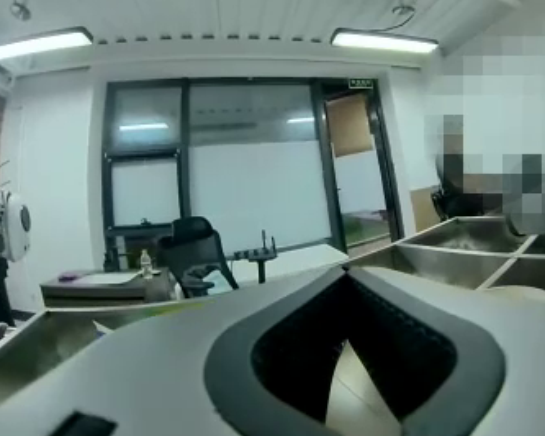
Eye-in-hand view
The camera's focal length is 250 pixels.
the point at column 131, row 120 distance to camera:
9.0 ft.
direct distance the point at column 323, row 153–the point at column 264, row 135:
2.5 ft.
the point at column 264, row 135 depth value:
9.6 ft.
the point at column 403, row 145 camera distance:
9.2 ft.
